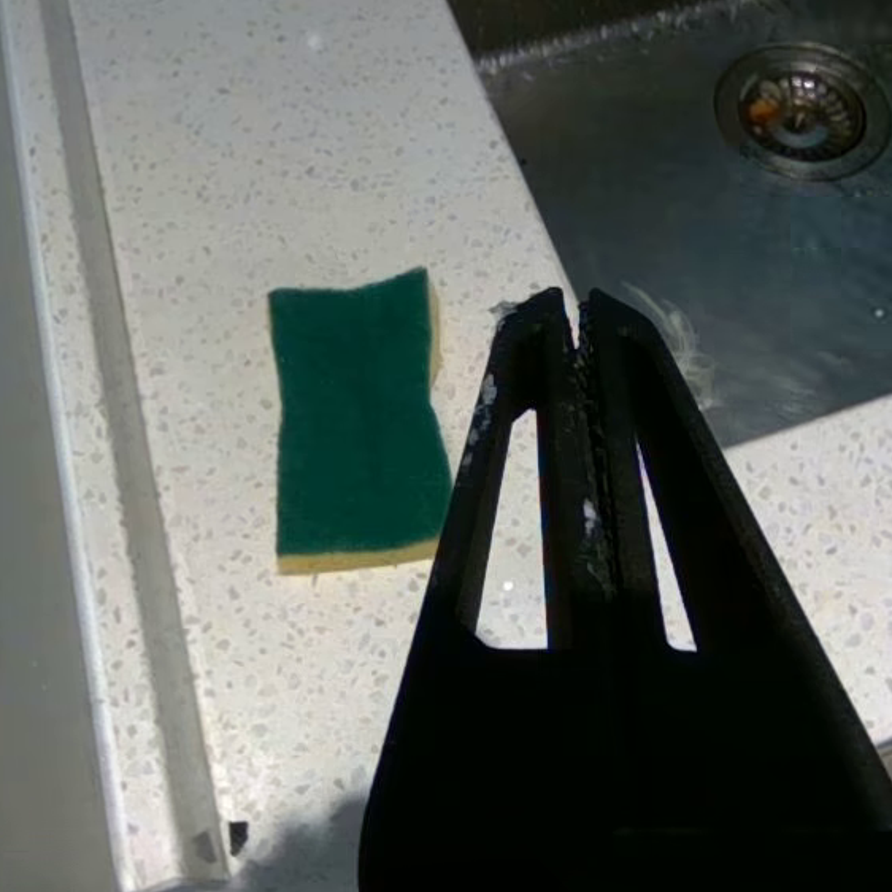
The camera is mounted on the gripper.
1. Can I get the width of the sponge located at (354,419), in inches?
2.1 inches
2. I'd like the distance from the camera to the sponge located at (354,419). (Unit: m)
About 0.339 metres from the camera.
